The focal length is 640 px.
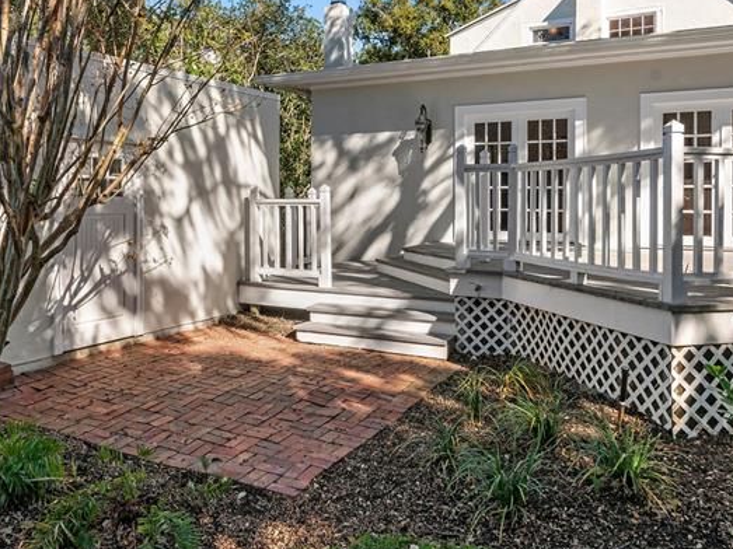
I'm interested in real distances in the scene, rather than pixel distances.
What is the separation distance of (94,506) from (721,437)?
3.80 metres

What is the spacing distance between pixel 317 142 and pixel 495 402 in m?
5.30

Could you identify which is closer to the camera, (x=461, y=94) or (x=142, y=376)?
(x=142, y=376)

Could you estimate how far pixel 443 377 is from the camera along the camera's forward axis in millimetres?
5476

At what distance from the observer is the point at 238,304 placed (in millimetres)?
7700

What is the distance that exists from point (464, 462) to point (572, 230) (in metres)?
2.42

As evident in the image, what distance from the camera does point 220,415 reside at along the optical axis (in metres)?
4.53

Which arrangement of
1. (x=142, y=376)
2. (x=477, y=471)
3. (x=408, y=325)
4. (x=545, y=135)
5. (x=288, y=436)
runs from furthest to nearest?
(x=545, y=135), (x=408, y=325), (x=142, y=376), (x=288, y=436), (x=477, y=471)

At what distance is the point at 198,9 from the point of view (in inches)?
190

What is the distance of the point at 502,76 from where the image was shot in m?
7.78

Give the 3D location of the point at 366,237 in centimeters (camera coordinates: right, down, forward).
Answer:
(-3, -55, 884)

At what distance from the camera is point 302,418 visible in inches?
179

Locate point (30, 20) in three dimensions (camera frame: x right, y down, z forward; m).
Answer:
(-2.09, -1.58, 3.69)

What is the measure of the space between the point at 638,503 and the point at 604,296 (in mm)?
1748

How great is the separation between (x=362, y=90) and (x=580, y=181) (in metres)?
4.24

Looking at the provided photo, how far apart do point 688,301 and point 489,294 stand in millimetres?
1913

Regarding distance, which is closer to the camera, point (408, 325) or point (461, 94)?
point (408, 325)

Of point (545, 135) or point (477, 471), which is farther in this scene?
point (545, 135)

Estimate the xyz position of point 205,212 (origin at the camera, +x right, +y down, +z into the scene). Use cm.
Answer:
(-181, -72, 705)

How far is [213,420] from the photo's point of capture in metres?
4.42

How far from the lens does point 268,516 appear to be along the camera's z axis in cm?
331

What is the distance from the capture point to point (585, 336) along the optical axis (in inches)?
209

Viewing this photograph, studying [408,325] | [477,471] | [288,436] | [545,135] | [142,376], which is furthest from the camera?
[545,135]
